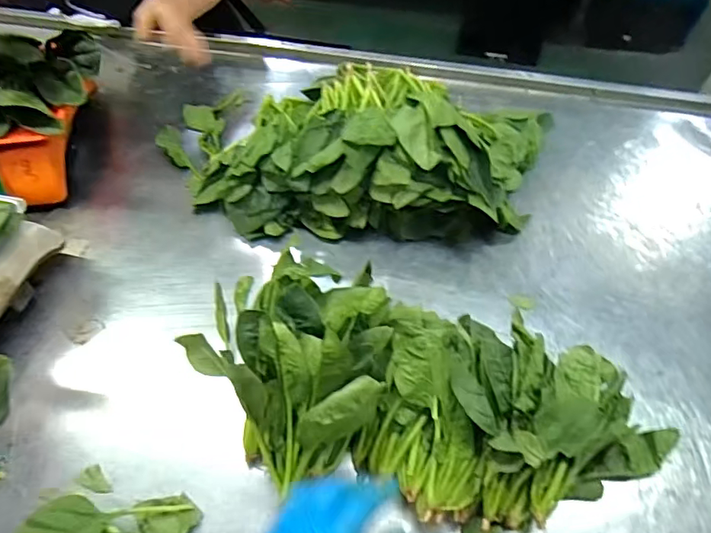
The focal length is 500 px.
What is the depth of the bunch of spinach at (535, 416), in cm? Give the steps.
Opposite edges: (358, 436), (679, 436)
Physical span ≈ 32.8 cm
Span in the image = 679 − 358 = 321 px
Distance from the camera = focal length × physical span ÷ span in the image = 500 × 32.8 ÷ 321 = 51.1 cm
